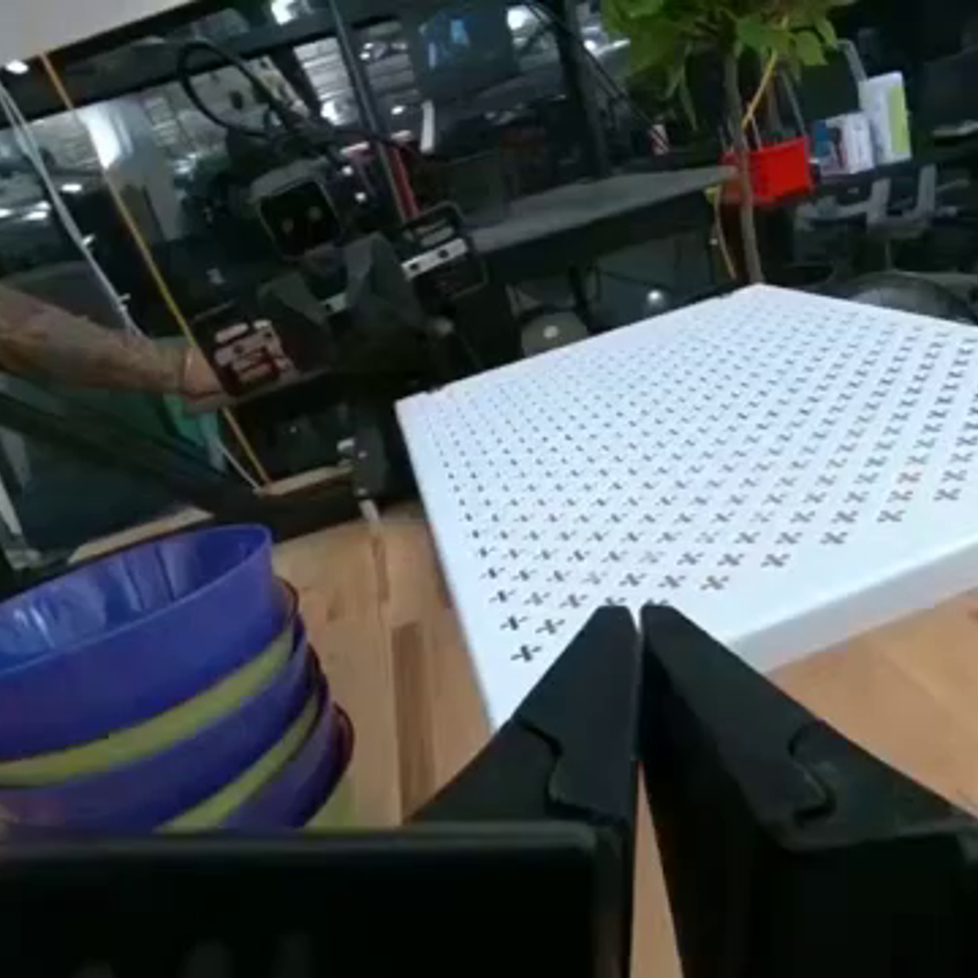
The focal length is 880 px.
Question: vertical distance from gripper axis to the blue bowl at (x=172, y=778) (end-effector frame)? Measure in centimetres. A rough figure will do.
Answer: 12 centimeters down

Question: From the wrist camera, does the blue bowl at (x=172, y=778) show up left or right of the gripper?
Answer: left

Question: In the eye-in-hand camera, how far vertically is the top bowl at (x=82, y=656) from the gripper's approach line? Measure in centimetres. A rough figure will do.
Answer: 8 centimeters down

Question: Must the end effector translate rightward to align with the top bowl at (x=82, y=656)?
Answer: no

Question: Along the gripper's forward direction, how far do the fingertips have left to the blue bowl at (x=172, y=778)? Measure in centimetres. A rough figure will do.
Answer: ~12 centimeters

